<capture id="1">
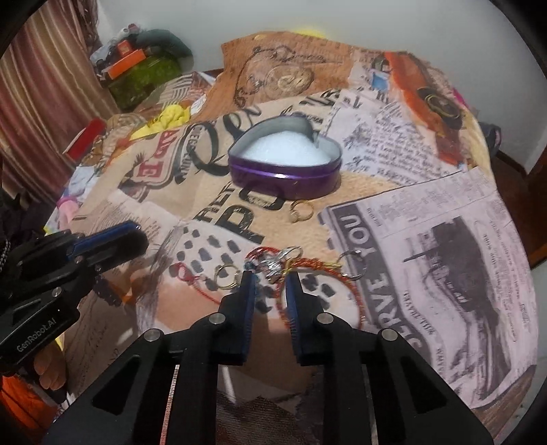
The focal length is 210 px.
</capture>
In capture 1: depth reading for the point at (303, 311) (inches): 3.3
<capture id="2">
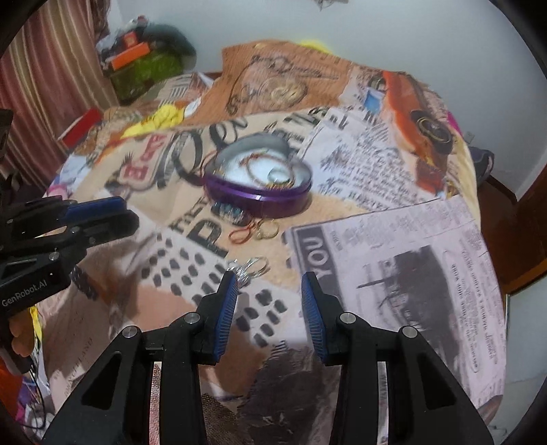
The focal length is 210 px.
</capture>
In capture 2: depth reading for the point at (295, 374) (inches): 4.2
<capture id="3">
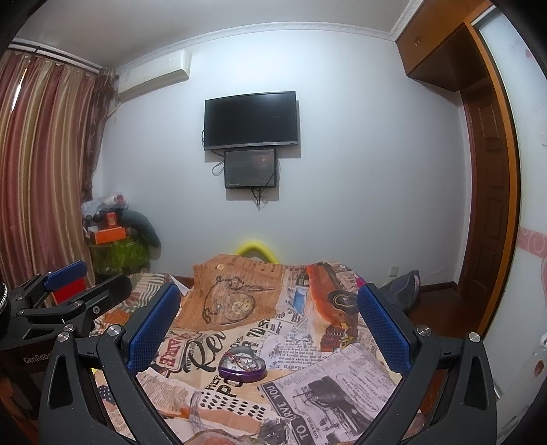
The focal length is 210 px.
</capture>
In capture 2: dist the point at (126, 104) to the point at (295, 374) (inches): 75.4
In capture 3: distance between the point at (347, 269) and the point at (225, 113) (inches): 53.9
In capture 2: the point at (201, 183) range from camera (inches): 9.1
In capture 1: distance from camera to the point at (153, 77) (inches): 41.9
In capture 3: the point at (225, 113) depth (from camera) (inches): 56.8
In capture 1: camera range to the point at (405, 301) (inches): 4.6
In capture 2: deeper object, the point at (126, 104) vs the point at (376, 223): point at (126, 104)
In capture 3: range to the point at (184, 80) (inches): 58.4
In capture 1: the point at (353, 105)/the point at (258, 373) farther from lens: point at (353, 105)
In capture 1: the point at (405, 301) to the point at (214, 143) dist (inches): 11.0
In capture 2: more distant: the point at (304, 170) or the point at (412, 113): point at (412, 113)
